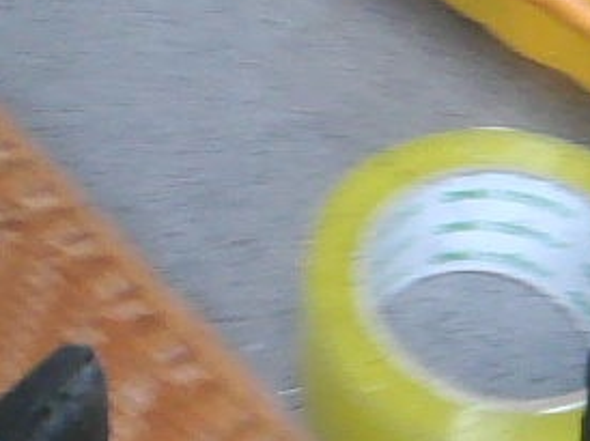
The surface at (354, 44): less than 100 cm from camera? (Y/N)
=> Y.
Which has the lower depth value, the surface at (65, 91) or the surface at (436, 366)?
=> The surface at (436, 366) is closer.
how far away is the surface at (328, 37) from the camera in this shot
(in centimetres)
=> It's roughly 41.8 cm from the lens.
Looking at this photo, would you say the surface at (222, 239) is nearer to the camera than the surface at (11, 358)? (Y/N)
=> N.
